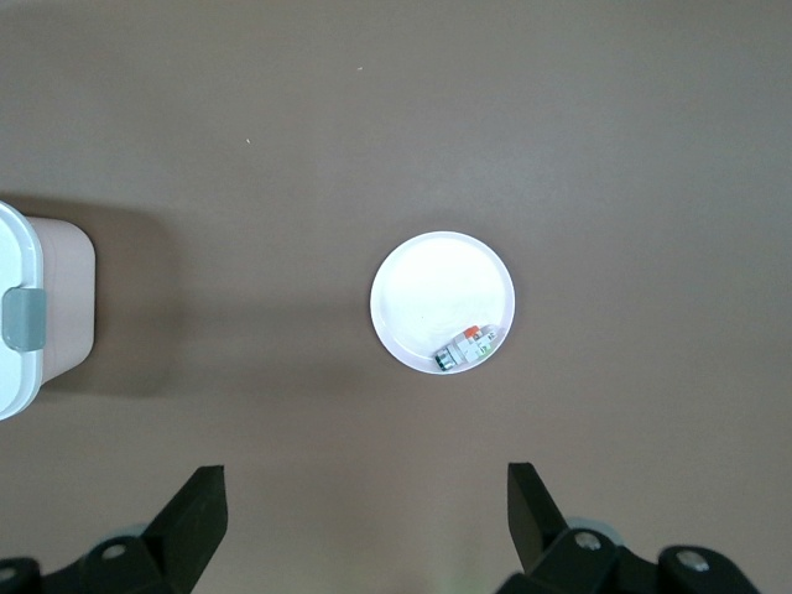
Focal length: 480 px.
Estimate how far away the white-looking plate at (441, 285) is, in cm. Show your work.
Actual size ~ 18.5 cm
Edge pixels: (370, 303), (514, 303)
Apparent size = 514 - 370 = 144 px
Distance from the camera = focal length * actual size / apparent size = 480 * 18.5 / 144 = 61.7 cm
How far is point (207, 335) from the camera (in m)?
0.642
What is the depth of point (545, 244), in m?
0.617
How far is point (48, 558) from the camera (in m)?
0.691
